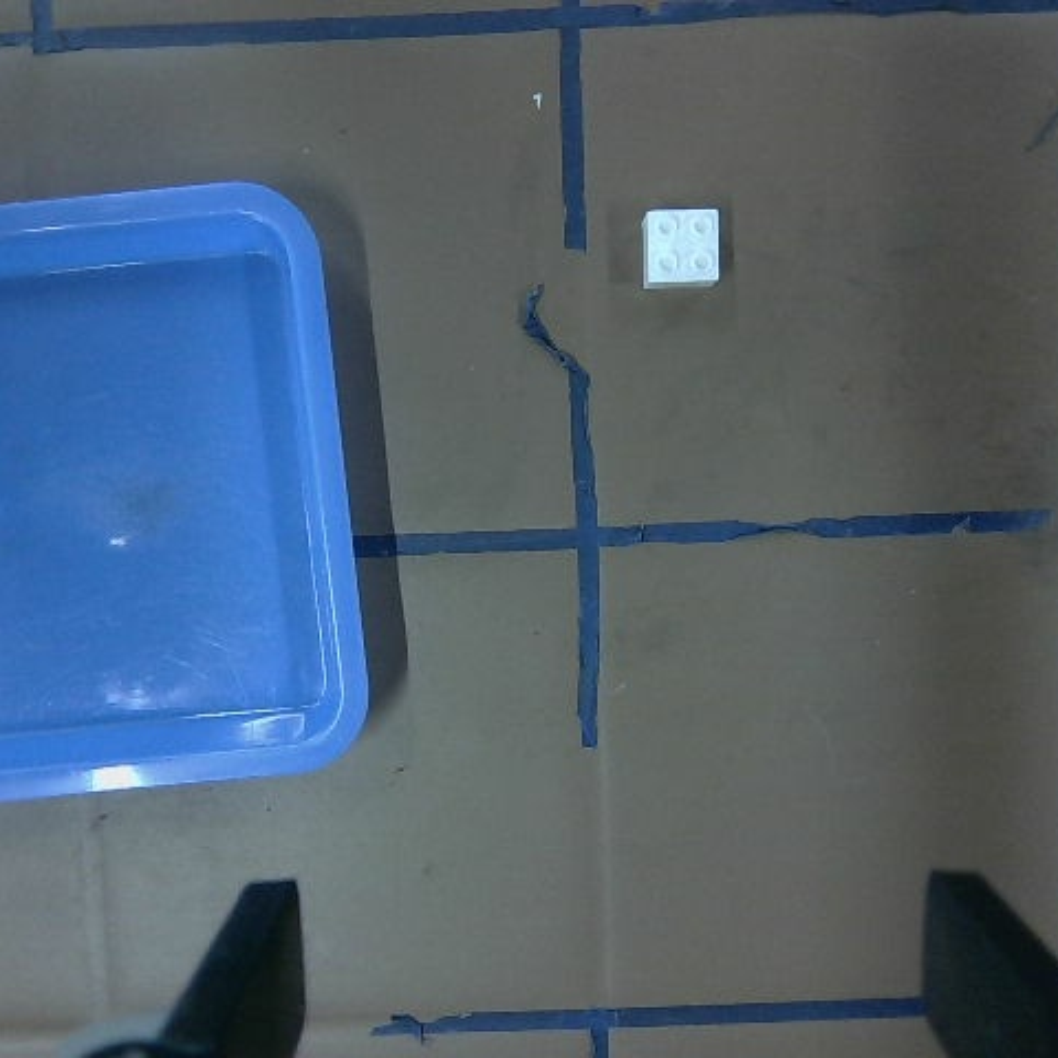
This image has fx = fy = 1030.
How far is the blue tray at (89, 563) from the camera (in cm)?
45.6
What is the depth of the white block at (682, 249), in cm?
45.3
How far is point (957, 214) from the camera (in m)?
0.474
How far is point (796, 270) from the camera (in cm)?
47.6
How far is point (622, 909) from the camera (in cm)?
50.2
